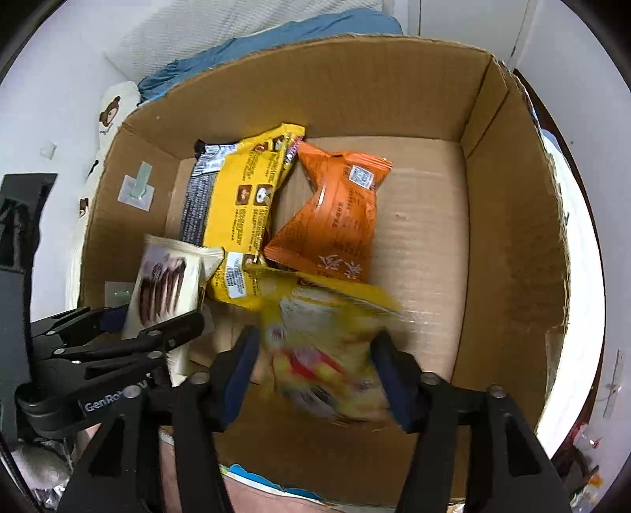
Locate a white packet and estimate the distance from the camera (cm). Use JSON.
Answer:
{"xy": [161, 284], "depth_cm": 15.5}

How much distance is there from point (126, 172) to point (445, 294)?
32.1cm

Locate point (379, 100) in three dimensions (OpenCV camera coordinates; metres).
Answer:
(0.048, -0.124, 0.143)

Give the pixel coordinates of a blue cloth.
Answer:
(275, 35)

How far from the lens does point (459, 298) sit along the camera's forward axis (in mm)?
159

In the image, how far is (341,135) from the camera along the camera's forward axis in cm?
19.3

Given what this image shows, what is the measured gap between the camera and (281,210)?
19.6 centimetres

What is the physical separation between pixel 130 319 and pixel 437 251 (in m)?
0.24

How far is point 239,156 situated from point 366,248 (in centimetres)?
13.1

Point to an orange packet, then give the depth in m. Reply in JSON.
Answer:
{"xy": [335, 220], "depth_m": 0.166}

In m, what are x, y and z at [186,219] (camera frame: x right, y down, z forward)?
(-0.117, -0.045, 0.197)

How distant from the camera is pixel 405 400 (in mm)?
70

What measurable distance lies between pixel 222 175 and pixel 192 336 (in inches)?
5.16

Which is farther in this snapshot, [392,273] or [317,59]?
[392,273]

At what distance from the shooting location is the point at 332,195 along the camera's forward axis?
0.16 m

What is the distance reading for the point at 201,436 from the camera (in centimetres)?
4.9

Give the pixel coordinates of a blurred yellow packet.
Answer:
[327,336]

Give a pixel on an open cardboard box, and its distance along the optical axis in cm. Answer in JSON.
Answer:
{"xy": [355, 79], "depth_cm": 12.8}

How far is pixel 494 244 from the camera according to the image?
12.1cm

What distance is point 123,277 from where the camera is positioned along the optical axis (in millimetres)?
201

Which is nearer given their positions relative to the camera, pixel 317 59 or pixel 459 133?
pixel 317 59
